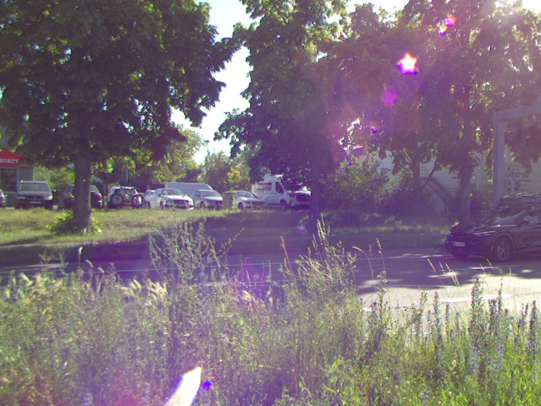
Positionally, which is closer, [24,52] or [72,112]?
[72,112]

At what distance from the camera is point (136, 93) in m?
20.7

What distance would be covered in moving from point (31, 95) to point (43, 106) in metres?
0.55

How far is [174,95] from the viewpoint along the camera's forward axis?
21618mm

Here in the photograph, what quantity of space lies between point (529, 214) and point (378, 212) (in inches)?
673

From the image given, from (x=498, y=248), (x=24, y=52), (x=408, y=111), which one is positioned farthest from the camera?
(x=408, y=111)

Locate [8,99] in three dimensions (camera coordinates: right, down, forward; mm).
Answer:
(-9062, -3490, 19895)

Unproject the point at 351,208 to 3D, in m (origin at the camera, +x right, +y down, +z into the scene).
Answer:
(5.01, 0.32, 33.03)

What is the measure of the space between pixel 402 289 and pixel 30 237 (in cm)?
1471

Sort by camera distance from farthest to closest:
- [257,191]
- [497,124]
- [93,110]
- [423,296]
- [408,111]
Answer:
[257,191], [408,111], [497,124], [93,110], [423,296]

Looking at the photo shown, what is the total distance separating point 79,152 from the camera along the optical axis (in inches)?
835

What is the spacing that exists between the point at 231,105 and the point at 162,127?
3660mm

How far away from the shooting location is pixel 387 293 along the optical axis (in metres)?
8.73

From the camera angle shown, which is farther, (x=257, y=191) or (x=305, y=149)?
(x=257, y=191)

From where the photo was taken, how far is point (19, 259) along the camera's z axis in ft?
52.1

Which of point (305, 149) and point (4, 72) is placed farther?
point (305, 149)

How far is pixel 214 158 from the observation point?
62430 millimetres

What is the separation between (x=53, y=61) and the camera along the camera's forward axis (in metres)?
21.7

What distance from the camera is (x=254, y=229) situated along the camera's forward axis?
23.9m

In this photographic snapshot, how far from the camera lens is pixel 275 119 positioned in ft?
77.2

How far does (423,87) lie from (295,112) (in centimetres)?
957

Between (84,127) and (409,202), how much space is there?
23.3 meters

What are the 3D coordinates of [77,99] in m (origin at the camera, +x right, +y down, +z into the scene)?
(-6.73, -3.50, 19.83)
